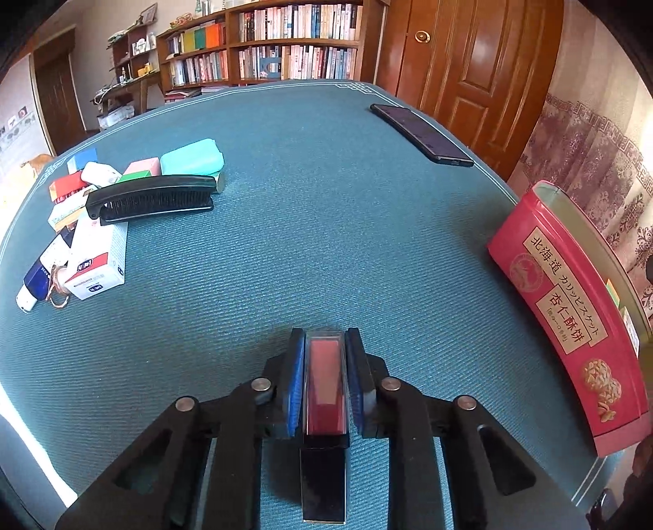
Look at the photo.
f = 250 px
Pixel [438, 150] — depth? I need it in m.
0.247 meters.
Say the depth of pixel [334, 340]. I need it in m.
0.109 meters.
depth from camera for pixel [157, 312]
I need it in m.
0.127 meters.
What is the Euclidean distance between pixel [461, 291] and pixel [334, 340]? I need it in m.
0.101 meters.
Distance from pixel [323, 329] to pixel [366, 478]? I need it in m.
0.084 meters.
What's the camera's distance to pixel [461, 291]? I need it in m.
0.152 meters.
